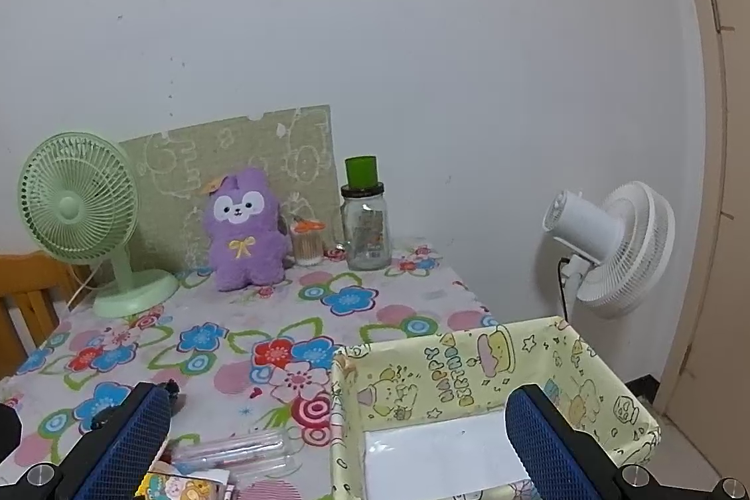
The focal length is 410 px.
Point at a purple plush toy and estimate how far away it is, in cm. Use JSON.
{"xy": [249, 249], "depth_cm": 67.4}
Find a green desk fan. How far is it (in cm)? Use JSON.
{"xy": [75, 182], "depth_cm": 51.3}
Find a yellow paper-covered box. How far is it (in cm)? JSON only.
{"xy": [456, 374], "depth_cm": 31.7}
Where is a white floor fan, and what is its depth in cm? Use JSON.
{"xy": [622, 240], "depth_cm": 64.9}
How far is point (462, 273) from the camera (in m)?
0.876
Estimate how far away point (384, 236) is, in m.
0.682
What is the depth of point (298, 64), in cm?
69.1
